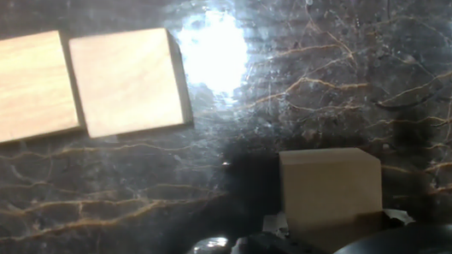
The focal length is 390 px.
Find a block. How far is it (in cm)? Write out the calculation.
Location: (127, 62)
Edge pixels: (123, 32), (138, 130)
Span in the image = √((138 - 123)² + (130 - 32)²) = 99 px
Physical span ≈ 4.8 cm
Distance from the camera = focal length × physical span / span in the image = 390 × 4.8 / 99 = 18.9 cm
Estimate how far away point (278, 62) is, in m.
0.248
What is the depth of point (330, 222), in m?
0.186
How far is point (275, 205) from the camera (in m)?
0.255
